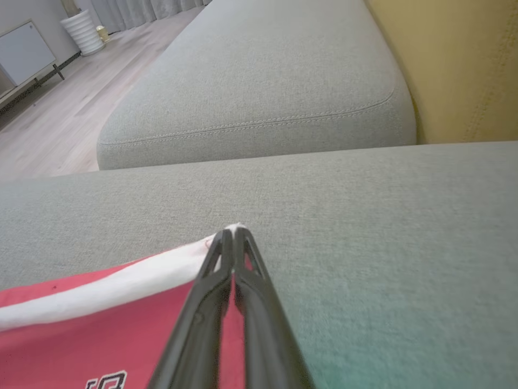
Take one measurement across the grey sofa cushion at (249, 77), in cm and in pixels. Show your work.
Actual size ~ 49.4 cm
Edges: (134, 87), (397, 65)
Size in pixels = sqrt((397 - 134)**2 + (87 - 65)**2) = 264 px
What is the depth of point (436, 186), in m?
0.190
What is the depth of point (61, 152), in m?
1.345
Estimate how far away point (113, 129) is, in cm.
49.4
